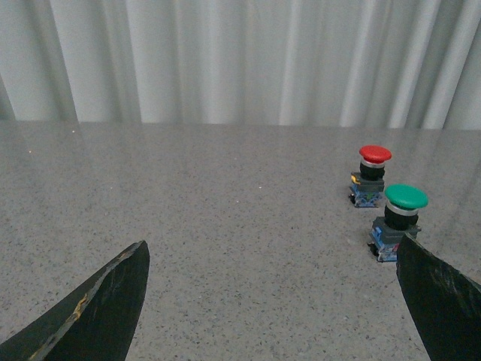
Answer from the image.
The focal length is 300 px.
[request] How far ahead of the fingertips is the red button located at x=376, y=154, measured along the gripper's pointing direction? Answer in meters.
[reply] roughly 0.257 m
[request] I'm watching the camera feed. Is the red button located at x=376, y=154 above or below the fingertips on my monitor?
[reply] above
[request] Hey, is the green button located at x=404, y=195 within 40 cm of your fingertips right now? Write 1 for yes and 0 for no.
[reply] 1
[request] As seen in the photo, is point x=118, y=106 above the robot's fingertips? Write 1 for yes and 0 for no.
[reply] 1
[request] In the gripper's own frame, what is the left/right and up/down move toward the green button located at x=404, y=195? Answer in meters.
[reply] 0.147 m to the right / 0.084 m down
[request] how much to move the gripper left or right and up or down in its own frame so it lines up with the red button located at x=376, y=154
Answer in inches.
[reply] 6.2 in to the right / 3.3 in down
